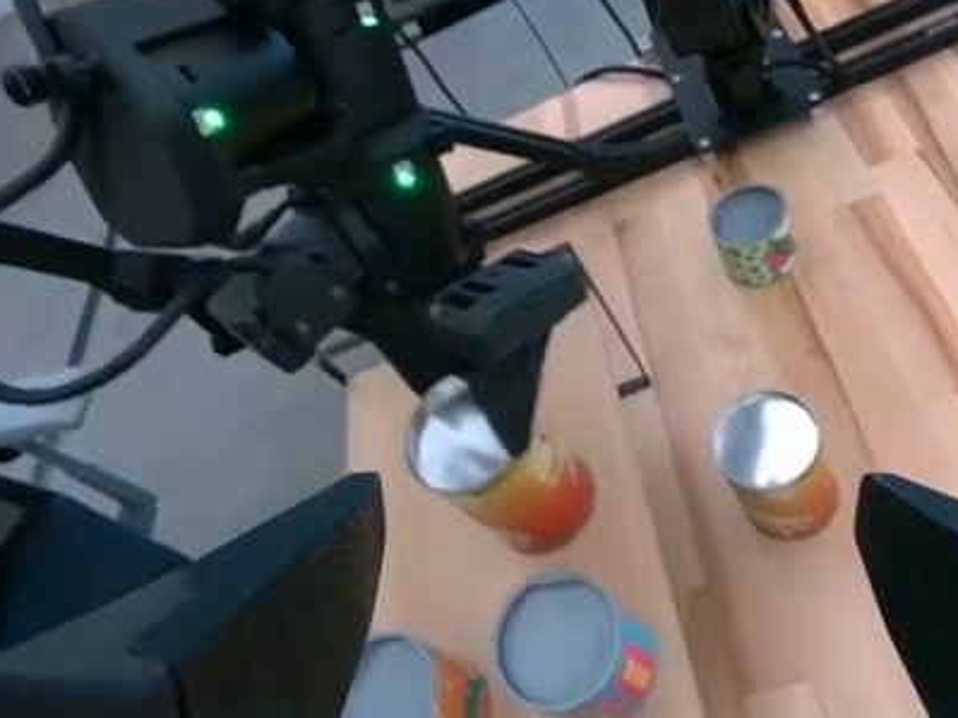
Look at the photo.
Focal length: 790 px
the peach-labelled can at [774, 469] width across:
5.7 cm.
measured distance the black metal frame rail at [582, 169] to the peach-labelled can at [774, 469]:
40.7 cm.
nearer of the black metal frame rail at [582, 169] and the peach-labelled can at [774, 469]:
The peach-labelled can.
